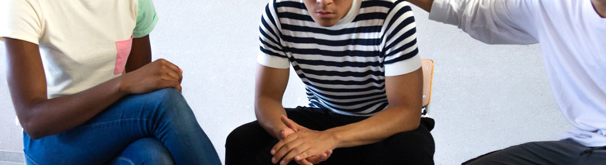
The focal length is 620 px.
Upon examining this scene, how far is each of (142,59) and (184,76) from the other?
1.12m

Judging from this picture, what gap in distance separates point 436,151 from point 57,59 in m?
1.61

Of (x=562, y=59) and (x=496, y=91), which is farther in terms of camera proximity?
(x=496, y=91)

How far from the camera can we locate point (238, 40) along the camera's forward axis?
2.75m

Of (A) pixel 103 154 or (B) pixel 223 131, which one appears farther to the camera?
(B) pixel 223 131

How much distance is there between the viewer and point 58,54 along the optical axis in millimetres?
1521

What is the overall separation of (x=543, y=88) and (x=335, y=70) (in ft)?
3.57

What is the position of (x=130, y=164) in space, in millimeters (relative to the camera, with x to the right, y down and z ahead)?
(-378, 180, 1359)

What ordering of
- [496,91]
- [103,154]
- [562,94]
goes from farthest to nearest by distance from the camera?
[496,91] → [562,94] → [103,154]

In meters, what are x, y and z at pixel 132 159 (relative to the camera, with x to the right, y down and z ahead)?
(-0.37, 0.17, 1.36)

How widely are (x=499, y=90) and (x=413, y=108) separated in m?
0.98

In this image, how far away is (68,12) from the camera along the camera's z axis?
153 cm

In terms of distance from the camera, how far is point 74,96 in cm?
137

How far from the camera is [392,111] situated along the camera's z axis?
160cm

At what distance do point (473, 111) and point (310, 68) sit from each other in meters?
1.03

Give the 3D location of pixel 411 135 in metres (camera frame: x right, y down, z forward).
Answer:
(0.28, 0.14, 1.60)

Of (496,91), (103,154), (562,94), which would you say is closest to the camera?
(103,154)

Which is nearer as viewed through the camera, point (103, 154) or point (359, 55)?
point (103, 154)

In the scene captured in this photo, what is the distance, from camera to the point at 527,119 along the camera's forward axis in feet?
8.04

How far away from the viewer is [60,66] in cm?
154

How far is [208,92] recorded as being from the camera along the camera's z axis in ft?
9.32

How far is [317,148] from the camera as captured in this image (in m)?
1.54

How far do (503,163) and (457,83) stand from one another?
3.18 feet
